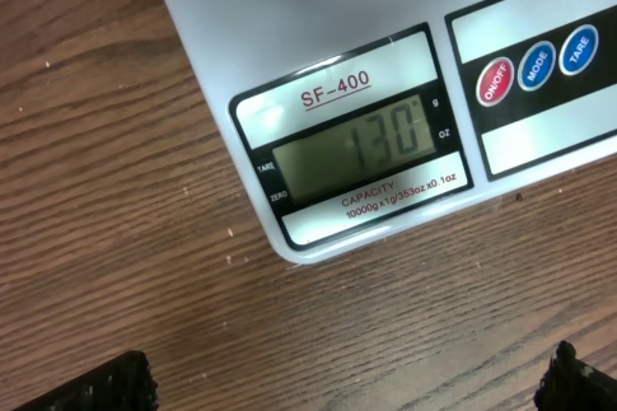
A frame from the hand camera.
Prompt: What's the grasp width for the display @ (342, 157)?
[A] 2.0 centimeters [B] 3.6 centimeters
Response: A

